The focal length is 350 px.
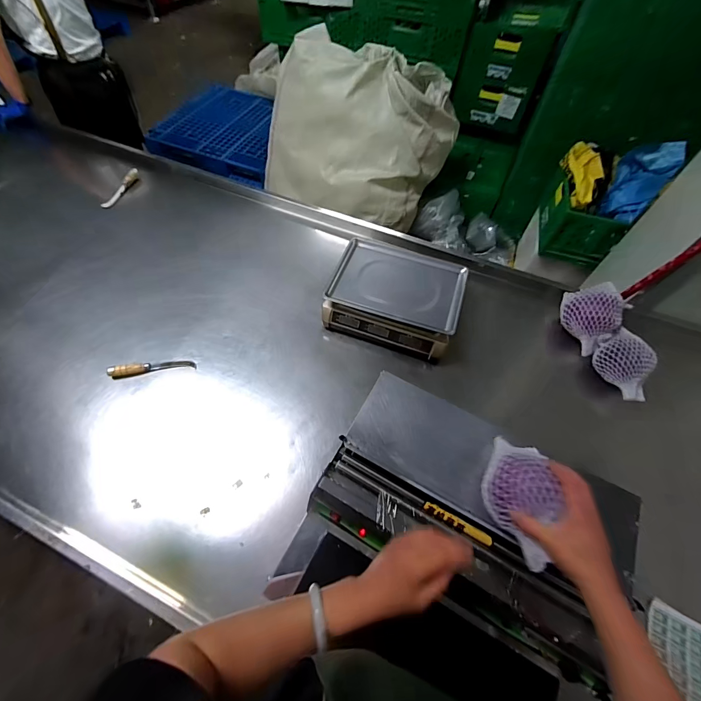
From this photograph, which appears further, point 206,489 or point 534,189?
point 534,189

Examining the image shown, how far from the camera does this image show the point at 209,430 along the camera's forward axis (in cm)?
78.6

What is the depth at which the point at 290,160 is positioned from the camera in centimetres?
157.0

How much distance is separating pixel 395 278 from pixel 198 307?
1.802 feet

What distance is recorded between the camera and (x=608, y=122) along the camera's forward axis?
4.308ft

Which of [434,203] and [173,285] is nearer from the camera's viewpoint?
[173,285]

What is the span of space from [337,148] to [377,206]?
296 mm

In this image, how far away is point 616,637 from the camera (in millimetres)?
385

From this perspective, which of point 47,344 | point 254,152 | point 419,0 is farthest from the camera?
point 254,152

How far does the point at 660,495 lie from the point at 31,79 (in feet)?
8.448

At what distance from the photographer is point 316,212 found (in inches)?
46.07

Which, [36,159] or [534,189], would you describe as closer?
[36,159]

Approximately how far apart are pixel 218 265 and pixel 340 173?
83.5 cm

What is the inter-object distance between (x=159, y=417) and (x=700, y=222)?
1.368 m

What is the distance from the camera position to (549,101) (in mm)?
1379

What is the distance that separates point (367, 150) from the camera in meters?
1.484

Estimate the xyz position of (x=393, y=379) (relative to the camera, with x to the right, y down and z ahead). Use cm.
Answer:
(8.3, 5.8, 69.2)

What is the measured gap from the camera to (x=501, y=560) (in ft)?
1.758

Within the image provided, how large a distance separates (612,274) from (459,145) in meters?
1.224

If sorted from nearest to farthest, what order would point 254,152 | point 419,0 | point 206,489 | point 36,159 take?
1. point 206,489
2. point 36,159
3. point 419,0
4. point 254,152

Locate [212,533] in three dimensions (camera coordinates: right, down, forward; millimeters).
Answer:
(-273, 362, 681)

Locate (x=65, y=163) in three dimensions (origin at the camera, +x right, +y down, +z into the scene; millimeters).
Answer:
(-1131, -740, 1353)

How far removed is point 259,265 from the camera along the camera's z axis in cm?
101.6
